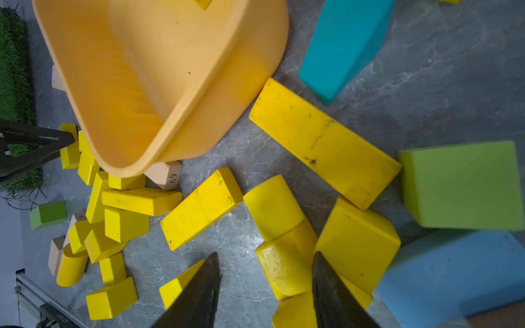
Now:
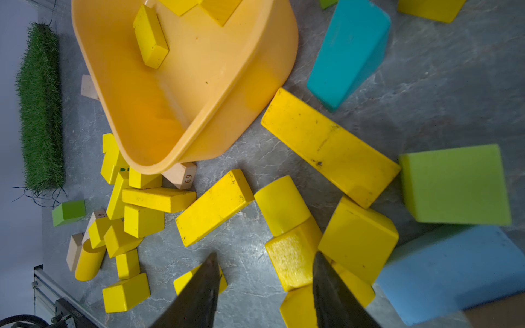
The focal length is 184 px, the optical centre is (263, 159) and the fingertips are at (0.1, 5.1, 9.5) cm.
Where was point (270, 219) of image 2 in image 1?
[261, 222]
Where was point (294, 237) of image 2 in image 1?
[286, 242]
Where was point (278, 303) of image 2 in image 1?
[271, 308]
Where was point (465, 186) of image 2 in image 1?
[475, 187]
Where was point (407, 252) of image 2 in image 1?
[407, 257]
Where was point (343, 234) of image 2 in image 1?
[340, 239]
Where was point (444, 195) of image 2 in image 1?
[452, 198]
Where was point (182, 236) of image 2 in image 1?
[168, 240]
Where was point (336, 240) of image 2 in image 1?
[332, 245]
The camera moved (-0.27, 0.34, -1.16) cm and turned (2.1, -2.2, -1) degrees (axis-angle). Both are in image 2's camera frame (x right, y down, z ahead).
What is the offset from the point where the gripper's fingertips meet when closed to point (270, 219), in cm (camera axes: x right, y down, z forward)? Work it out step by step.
Same point in image 1: (261, 222)
Lens distortion: small
Corrected for the turn = (261, 222) rotated by (-2.1, 2.2, 1) degrees = (267, 230)
Shift in y = 230 - 219 = 11 px
Pixels from centre = 230 - 159 = 71 px
Depth = (focal length · move down - pixels from centre · move ahead) / shift = (184 · 0.34 - 71 · (-1.16)) / 11 = (62.56 - (-82.36)) / 11 = 144.92 / 11 = 13.2 cm
Right of the camera ≈ 0.5 cm
Down from the camera ≈ 4.0 cm
Offset = (right, down, depth) - fingertips = (0.5, 4.0, 13.2) - (0.1, 5.1, 9.5) = (0.4, -1.1, 3.7) cm
Between the fingers? no
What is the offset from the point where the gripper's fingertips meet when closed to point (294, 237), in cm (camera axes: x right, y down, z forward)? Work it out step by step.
Same point in image 1: (286, 242)
Lens distortion: small
Corrected for the turn = (286, 242) rotated by (-2.1, 2.2, 1) degrees = (292, 251)
Shift in y = 251 - 237 = 14 px
Pixels from centre = 251 - 159 = 92 px
Depth = (focal length · move down - pixels from centre · move ahead) / shift = (184 · 0.34 - 92 · (-1.16)) / 14 = (62.56 - (-106.72)) / 14 = 169.28 / 14 = 12.1 cm
Right of the camera ≈ 2.0 cm
Down from the camera ≈ 4.7 cm
Offset = (right, down, depth) - fingertips = (2.0, 4.7, 12.1) - (0.1, 5.1, 9.5) = (1.9, -0.4, 2.6) cm
Between the fingers? no
